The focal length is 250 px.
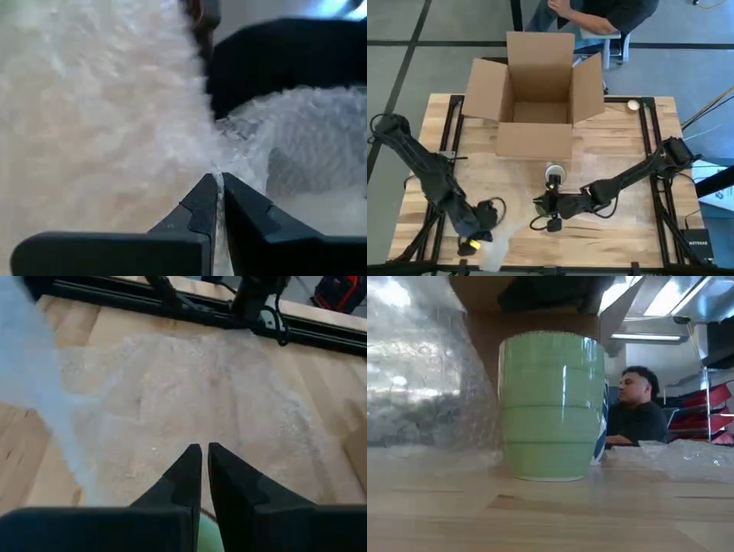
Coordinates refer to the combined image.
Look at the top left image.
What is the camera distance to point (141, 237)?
36 millimetres

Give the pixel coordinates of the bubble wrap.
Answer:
[225, 156]

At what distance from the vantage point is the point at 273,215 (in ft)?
0.214

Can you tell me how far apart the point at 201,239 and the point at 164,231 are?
20mm

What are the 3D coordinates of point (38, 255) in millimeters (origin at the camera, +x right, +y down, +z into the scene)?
(-22, 18, 38)

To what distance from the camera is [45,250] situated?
0.124 ft

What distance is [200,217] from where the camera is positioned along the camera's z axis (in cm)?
6.5

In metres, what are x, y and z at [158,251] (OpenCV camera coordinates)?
(-0.004, 0.017, 0.036)

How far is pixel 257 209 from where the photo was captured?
0.224 feet

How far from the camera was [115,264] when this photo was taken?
1.49 inches

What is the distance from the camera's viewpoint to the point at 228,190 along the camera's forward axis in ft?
0.274

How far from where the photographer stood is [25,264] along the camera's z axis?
39 mm
